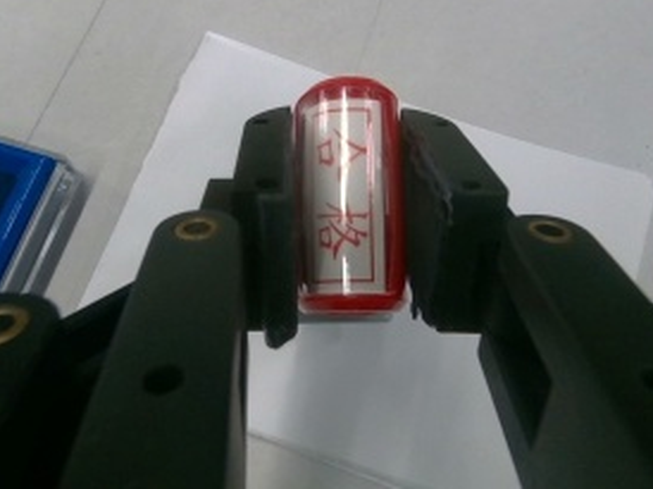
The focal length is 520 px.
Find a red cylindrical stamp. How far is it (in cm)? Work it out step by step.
Location: (346, 110)
Endpoints: (345, 77), (354, 313)
Apparent size = √((354 - 345)² + (313 - 77)²) = 236 px
Actual size ≈ 4.8 cm
Distance = focal length × actual size / apparent size = 520 × 4.8 / 236 = 10.6 cm
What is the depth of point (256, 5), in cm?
18.1
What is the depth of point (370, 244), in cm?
10.1
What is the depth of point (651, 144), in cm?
16.9
